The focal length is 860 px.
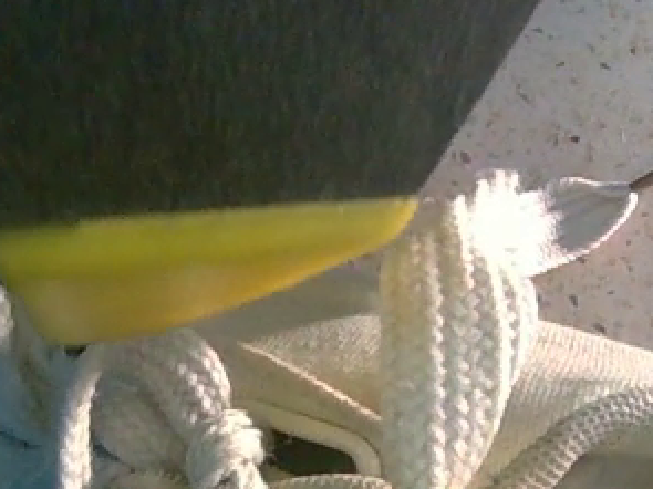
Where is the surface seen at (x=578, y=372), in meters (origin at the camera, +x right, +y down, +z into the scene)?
(0.032, 0.016, 0.107)

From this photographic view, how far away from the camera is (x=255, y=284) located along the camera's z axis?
0.243 ft

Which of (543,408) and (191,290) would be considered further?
(543,408)

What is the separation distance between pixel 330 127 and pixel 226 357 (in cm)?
5.7

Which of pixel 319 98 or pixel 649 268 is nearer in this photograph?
pixel 319 98

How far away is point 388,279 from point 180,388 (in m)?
0.031

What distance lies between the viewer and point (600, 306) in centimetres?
18.9

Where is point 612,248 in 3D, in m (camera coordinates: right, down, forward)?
(0.066, 0.001, 0.193)

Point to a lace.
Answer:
[457, 326]

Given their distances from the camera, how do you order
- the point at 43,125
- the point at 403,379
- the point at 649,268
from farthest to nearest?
1. the point at 649,268
2. the point at 403,379
3. the point at 43,125

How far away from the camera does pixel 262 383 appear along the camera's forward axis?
11.3 cm

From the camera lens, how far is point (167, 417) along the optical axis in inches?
4.31

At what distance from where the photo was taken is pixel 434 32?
64mm

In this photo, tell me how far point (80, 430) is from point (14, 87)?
66 mm

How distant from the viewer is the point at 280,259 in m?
0.071

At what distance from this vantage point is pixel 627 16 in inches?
8.39

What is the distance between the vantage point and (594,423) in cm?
10.0
